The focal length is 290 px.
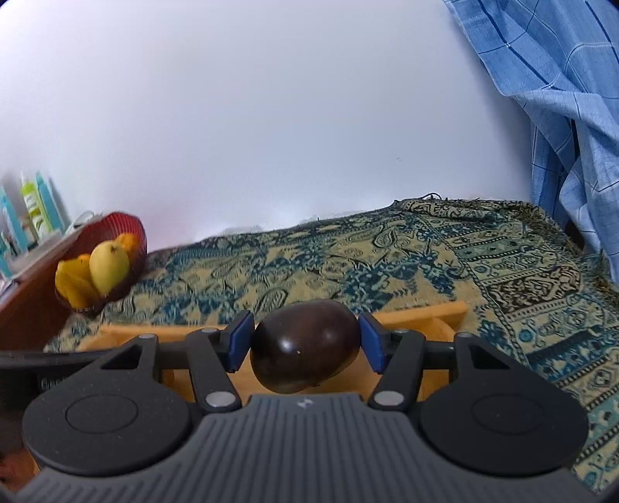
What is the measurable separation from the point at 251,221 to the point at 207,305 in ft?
0.975

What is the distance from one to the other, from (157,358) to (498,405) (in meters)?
0.092

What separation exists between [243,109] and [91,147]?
420 millimetres

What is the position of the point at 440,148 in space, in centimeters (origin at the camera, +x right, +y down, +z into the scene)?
(25.2, -18.6, 48.1)

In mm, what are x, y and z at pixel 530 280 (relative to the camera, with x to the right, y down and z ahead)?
(223, 34, 223)

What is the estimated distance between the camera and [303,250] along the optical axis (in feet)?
1.299

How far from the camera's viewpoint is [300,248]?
0.403m

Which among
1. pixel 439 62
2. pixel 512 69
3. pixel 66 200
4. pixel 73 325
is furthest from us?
pixel 66 200

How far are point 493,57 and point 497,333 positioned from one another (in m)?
0.449

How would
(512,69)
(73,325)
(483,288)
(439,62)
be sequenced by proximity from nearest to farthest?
(483,288) < (512,69) < (73,325) < (439,62)

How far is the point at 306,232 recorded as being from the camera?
0.462m

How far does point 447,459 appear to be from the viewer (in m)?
0.037

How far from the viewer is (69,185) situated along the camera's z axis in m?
0.592

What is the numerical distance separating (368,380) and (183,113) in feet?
1.831

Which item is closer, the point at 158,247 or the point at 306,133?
the point at 306,133

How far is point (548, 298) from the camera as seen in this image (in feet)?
0.633

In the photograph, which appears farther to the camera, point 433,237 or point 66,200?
point 66,200

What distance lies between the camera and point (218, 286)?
0.360 meters

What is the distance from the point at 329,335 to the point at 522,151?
60.2 cm

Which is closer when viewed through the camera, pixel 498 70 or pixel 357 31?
pixel 498 70

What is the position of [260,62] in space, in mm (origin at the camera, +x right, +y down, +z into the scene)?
(-84, -333, 440)

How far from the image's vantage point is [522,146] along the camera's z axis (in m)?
0.448

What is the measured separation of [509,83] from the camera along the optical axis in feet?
1.074
